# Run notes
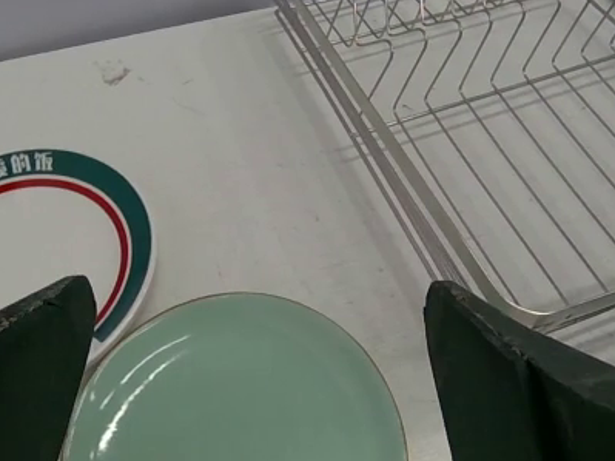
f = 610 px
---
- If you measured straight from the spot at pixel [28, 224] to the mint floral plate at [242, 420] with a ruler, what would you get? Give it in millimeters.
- Roughly 221 mm.
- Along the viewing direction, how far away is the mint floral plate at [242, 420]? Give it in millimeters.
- Maybe 370 mm.
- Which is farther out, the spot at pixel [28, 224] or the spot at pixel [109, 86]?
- The spot at pixel [109, 86] sits farther back.
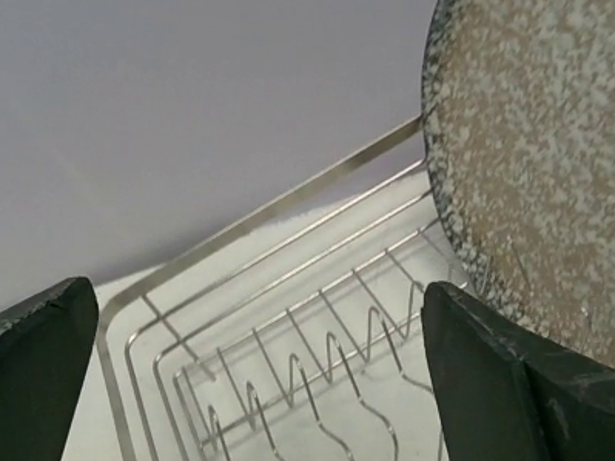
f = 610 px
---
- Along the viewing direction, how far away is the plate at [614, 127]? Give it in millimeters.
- Close to 299 mm.
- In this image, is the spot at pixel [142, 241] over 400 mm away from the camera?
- Yep.
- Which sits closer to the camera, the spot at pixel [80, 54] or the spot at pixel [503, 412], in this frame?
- Closer: the spot at pixel [503, 412]
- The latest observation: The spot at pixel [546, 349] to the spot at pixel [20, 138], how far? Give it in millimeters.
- I get 452 mm.
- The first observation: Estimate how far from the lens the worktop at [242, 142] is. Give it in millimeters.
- I'd estimate 505 mm.
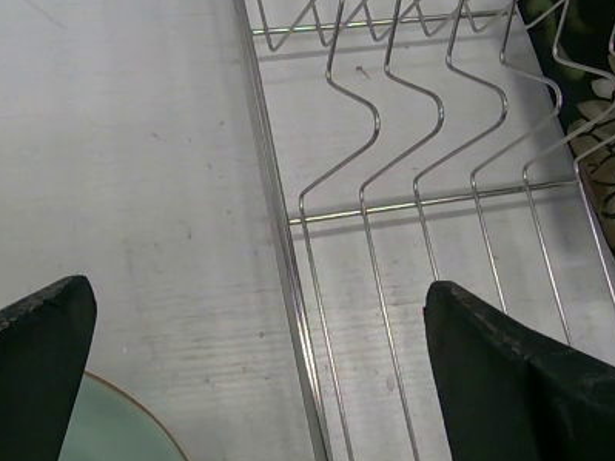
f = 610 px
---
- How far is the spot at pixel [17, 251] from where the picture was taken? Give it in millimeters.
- I'd say 297 mm.
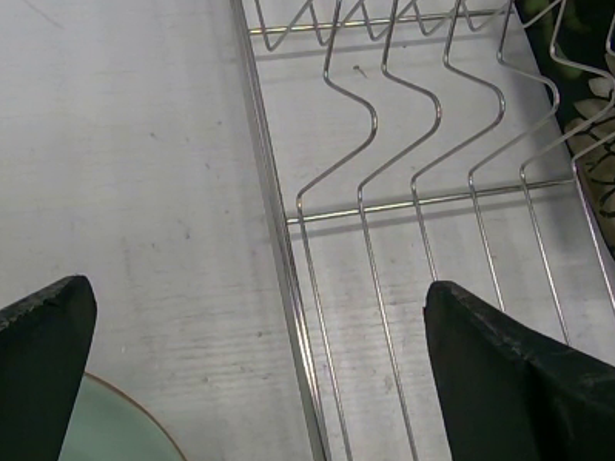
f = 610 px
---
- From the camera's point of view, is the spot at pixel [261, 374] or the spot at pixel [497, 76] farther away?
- The spot at pixel [497, 76] is the more distant one.
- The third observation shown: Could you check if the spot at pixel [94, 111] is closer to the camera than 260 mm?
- Nope.
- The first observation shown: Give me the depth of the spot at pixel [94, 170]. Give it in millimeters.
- Looks like 456 mm.
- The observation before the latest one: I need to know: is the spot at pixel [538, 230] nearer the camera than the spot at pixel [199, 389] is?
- Nope.
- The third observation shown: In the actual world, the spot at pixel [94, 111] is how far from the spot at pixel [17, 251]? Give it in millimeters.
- 86 mm or so.
